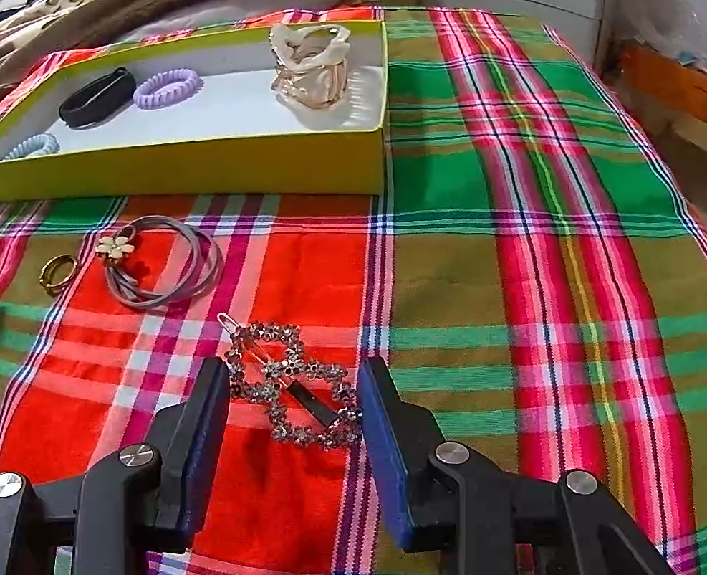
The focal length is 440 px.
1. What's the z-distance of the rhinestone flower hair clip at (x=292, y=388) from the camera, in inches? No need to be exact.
5 in
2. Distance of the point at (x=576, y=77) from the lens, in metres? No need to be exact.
0.26 m
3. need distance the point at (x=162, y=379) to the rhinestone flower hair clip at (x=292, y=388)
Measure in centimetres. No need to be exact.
5 cm
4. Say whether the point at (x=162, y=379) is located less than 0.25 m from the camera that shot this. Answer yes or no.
yes
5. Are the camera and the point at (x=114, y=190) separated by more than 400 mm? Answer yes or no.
no
